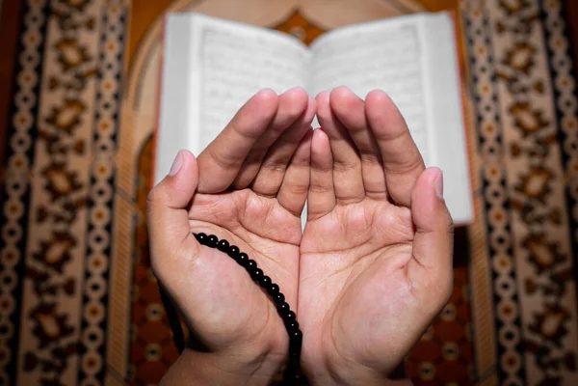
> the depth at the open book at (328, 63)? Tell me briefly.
Depth: 0.546m.
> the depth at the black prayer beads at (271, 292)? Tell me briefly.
Depth: 0.349m.
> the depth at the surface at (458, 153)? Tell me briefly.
Depth: 0.515m.
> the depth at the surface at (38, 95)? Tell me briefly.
Depth: 0.623m.
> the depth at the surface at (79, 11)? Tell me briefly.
Depth: 0.649m.
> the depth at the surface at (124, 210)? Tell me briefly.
Depth: 0.590m.
